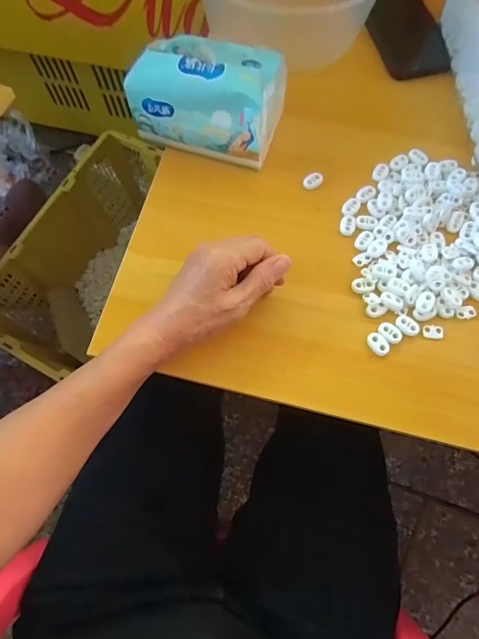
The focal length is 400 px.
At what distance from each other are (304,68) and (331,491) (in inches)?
21.07

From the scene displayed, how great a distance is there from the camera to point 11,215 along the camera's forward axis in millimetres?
888

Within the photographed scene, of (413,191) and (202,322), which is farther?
(413,191)

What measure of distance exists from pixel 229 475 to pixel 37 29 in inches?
46.62

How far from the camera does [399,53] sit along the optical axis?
47.0 cm

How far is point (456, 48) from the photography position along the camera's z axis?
449 mm

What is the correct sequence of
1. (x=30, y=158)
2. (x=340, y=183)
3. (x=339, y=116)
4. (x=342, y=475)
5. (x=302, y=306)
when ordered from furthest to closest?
(x=30, y=158) > (x=339, y=116) > (x=342, y=475) > (x=340, y=183) > (x=302, y=306)

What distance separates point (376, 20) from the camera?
0.47 meters

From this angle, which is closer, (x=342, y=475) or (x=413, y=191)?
(x=413, y=191)

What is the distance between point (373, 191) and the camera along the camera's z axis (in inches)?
16.52

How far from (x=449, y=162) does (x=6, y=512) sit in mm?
509

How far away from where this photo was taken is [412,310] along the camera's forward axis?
37.6 cm

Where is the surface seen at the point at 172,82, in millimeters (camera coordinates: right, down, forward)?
(-64, -226, 382)

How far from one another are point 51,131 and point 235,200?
82.7cm

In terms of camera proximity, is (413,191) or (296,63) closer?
(413,191)

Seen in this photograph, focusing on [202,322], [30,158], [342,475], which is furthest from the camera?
[30,158]

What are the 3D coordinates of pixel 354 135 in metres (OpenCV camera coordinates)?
(0.164, -0.262, 0.569)

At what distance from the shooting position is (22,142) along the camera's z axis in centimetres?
99.9

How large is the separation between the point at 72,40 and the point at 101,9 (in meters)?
0.48

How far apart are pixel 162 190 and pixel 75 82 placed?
0.73 m

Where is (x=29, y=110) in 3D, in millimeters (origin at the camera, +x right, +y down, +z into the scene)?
(-506, -503, 963)

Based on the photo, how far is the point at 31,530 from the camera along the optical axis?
0.29 m

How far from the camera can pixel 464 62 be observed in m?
0.43
